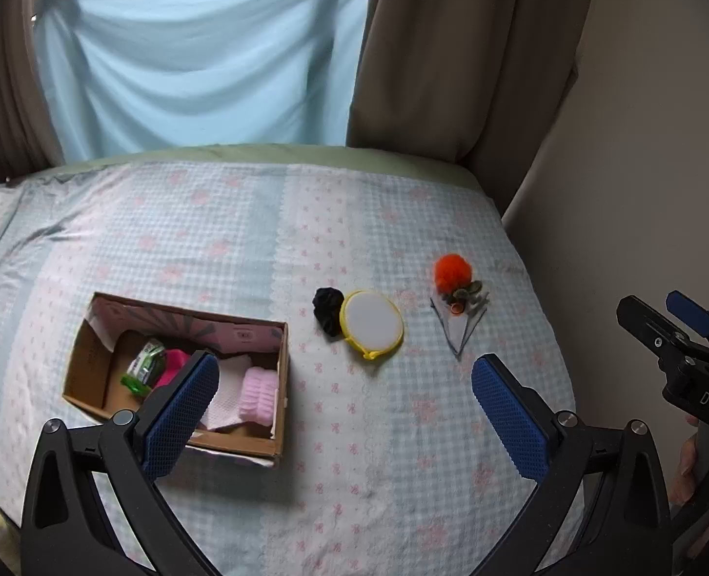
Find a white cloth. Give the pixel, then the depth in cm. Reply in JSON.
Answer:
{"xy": [230, 390], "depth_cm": 38.9}

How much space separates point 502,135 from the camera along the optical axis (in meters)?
0.715

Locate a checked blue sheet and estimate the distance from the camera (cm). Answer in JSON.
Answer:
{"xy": [230, 224], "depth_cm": 56.9}

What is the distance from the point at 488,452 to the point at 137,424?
0.477 metres

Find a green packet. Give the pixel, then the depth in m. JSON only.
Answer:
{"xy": [144, 366], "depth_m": 0.343}

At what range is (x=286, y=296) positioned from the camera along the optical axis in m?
0.504

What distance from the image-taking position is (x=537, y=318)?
0.533m

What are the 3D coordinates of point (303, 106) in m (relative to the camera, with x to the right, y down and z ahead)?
(-0.171, -0.609, 0.869)

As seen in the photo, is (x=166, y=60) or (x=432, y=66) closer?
(x=432, y=66)

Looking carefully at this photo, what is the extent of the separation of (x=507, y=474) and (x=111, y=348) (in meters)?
0.660

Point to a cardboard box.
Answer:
(278, 361)

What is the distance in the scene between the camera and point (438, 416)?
0.421 m

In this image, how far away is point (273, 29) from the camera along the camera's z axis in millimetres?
621

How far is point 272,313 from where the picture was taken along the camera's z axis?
0.483 metres

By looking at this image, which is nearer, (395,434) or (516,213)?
(395,434)

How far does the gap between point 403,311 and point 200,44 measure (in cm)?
97.2

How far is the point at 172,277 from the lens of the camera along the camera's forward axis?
484 mm

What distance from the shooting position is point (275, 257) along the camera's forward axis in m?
0.543

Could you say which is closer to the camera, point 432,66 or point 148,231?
point 148,231

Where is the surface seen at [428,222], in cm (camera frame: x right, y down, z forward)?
(16.6, -14.5, 64.7)

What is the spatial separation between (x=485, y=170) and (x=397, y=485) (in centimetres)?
86.3

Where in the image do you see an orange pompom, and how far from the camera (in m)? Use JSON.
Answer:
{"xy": [452, 272], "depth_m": 0.512}

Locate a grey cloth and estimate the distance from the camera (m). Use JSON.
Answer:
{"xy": [464, 324], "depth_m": 0.502}
